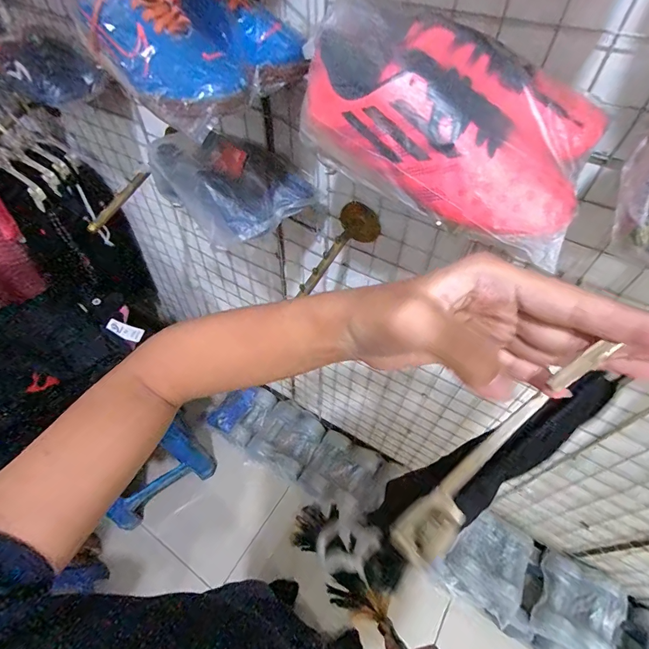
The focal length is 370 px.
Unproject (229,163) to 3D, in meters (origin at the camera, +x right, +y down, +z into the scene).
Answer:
(-0.139, -0.236, 0.540)

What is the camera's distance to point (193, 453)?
1.31 meters

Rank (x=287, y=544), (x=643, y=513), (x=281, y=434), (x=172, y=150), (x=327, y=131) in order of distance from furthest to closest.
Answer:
1. (x=281, y=434)
2. (x=287, y=544)
3. (x=643, y=513)
4. (x=172, y=150)
5. (x=327, y=131)

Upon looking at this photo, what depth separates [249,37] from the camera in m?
0.38

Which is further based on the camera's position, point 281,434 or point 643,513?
point 281,434

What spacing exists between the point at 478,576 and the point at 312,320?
1.16m

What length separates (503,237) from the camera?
0.30m

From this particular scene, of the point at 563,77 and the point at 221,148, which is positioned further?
the point at 221,148

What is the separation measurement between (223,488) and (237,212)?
3.686 ft

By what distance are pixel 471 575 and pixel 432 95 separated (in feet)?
3.94

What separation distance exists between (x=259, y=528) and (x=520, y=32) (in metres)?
1.38

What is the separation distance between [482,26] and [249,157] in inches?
13.04

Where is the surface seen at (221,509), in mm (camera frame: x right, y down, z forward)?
(-362, 653, 1300)

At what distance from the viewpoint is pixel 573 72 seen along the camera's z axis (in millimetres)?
355

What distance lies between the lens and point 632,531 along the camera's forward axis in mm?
824

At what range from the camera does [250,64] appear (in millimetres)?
371

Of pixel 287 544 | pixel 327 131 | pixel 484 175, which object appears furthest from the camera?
pixel 287 544

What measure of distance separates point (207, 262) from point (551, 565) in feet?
4.27

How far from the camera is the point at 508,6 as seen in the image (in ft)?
1.12

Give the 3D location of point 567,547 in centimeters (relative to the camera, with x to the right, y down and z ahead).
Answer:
(67.9, 62.4, 102.9)

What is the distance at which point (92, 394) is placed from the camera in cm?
27.9

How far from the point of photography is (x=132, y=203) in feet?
3.31
